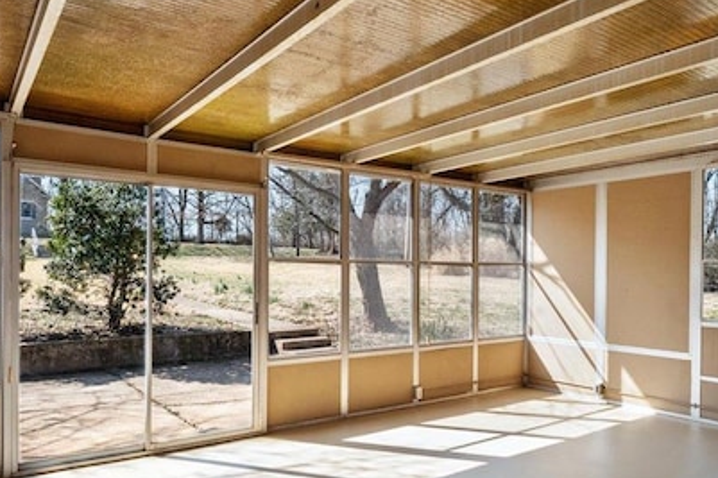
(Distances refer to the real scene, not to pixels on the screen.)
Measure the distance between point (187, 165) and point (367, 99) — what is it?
6.06 ft

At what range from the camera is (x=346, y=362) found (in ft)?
19.8

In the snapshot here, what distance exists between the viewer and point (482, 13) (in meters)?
3.08

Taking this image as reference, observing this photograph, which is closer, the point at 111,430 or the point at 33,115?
the point at 33,115

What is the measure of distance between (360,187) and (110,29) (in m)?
3.66

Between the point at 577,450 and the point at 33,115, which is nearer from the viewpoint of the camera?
the point at 33,115

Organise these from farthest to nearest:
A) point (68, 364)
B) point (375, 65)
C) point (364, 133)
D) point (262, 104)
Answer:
point (68, 364) > point (364, 133) > point (262, 104) > point (375, 65)

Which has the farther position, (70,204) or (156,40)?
(70,204)

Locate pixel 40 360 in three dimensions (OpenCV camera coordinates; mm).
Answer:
(-3804, 1451, 6368)

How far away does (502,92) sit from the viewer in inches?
171

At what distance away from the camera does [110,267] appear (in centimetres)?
600

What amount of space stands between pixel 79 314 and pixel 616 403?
6.38 meters

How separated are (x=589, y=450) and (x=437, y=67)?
357 centimetres

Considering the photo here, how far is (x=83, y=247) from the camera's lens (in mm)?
5827

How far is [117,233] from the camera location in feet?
19.2

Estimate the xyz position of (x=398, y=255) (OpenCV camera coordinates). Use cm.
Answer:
(43, 20, 665)

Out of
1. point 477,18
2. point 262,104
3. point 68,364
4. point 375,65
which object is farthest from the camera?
point 68,364

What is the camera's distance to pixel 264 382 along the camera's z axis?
17.6ft

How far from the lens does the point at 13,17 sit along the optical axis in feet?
9.37

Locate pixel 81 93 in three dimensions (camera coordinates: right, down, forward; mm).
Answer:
(-2023, -1047, 4056)

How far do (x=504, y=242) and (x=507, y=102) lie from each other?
3.50 m

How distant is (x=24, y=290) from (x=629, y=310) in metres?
6.53

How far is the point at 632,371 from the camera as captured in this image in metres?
6.85
